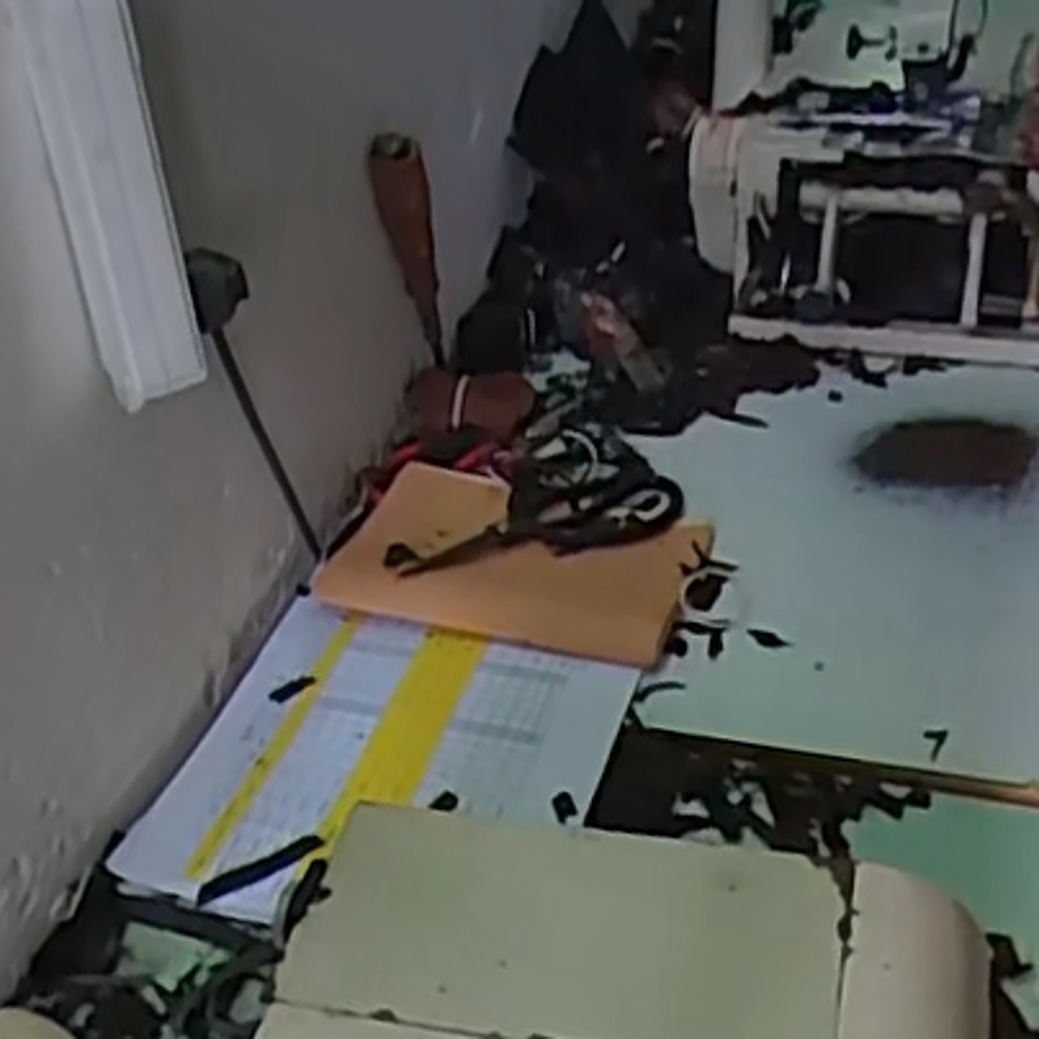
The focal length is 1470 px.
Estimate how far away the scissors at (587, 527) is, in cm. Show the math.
Edges: (388, 546), (683, 498)
Physical size parallel to the image plane ≈ 18.6 cm
Apparent size = √((683 - 388)² + (546 - 498)²) = 299 px
Distance from the camera = focal length × physical size / apparent size = 1470 × 18.6 / 299 = 91.4 cm
